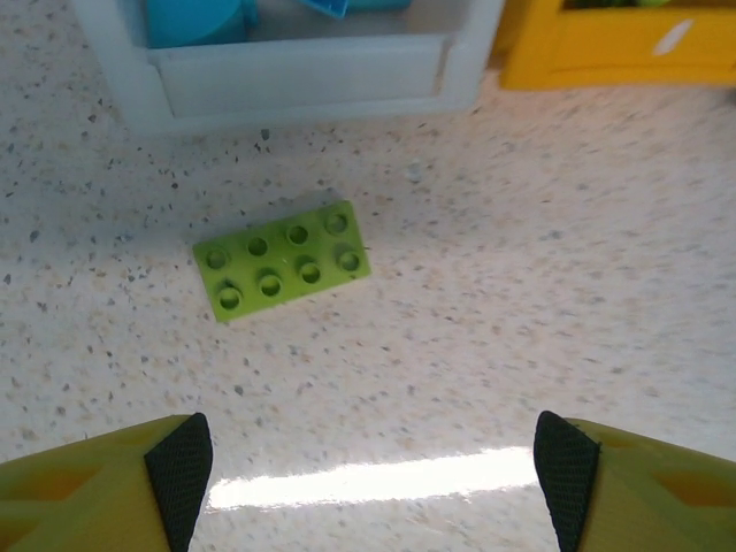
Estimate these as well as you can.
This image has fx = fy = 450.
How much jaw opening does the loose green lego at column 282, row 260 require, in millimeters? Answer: 31 millimeters
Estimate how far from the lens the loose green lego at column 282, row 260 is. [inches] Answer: 6.9 inches
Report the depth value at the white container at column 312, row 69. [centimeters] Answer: 14.2 centimeters
